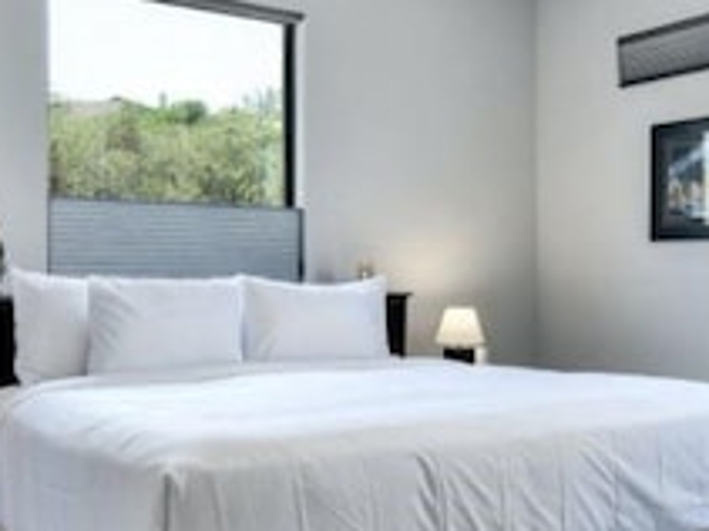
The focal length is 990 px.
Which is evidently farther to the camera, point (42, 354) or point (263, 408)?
point (42, 354)

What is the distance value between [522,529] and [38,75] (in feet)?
9.11

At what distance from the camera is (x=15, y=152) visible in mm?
4031

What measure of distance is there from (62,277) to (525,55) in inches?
118

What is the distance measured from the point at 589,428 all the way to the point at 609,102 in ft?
9.80

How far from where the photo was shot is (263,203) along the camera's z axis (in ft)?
15.5

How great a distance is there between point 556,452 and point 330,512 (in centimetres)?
65

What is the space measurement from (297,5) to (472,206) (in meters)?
1.42

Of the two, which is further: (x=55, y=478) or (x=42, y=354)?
(x=42, y=354)

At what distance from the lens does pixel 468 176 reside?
211 inches

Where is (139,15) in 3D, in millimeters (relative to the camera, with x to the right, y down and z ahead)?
(-919, -1087, 4443)

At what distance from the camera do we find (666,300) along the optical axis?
4.77 m

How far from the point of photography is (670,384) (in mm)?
3017

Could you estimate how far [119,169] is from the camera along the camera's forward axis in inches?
170

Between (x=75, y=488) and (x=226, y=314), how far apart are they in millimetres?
1547

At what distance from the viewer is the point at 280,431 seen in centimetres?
223

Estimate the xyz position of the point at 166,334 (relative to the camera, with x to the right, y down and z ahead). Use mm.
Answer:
(-667, 253, 3651)

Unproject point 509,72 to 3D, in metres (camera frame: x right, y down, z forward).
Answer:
(0.89, -1.09, 5.55)

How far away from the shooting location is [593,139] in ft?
17.2

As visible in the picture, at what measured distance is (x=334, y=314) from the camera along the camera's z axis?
13.5 ft
